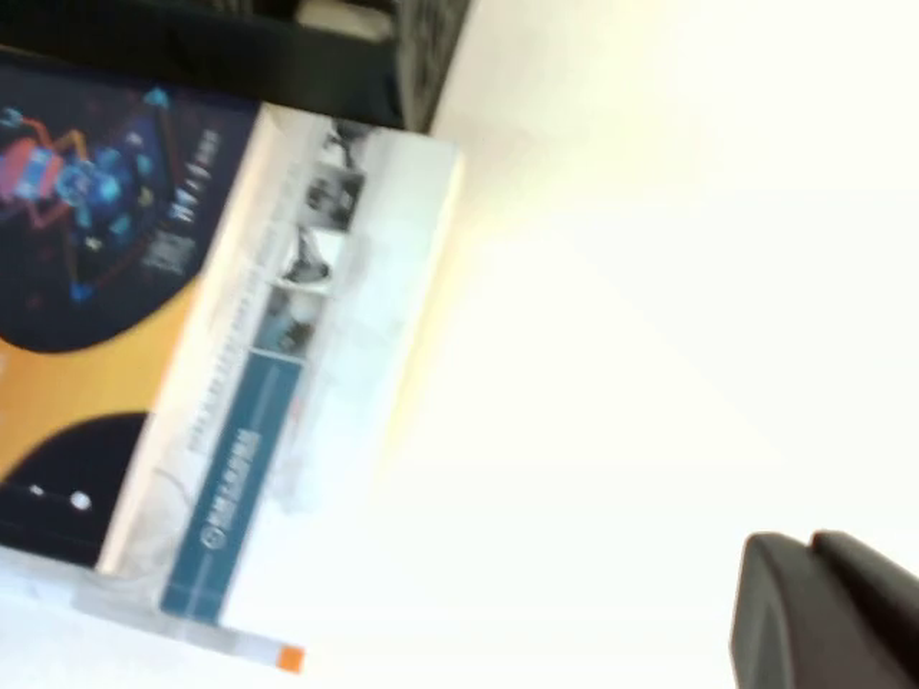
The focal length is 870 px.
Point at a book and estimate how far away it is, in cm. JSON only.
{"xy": [263, 429], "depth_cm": 29.9}
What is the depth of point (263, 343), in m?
0.307
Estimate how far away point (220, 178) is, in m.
0.321
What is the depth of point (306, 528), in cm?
29.0
